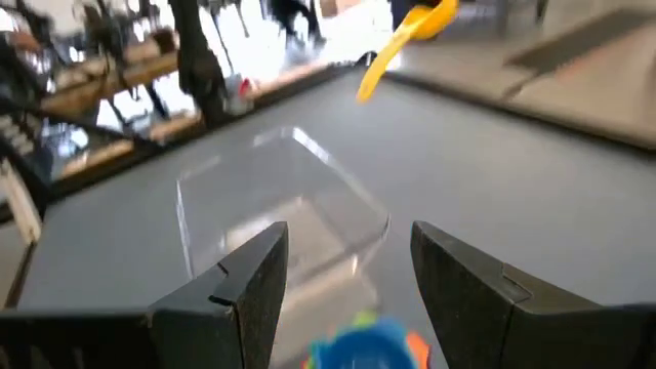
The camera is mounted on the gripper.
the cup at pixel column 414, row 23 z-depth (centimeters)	30.4
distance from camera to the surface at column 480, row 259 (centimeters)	7.8
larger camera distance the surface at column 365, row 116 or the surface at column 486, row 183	surface at column 365, row 116
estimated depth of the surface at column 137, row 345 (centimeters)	3.6
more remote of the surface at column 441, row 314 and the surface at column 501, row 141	surface at column 501, row 141
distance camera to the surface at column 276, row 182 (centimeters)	51.1
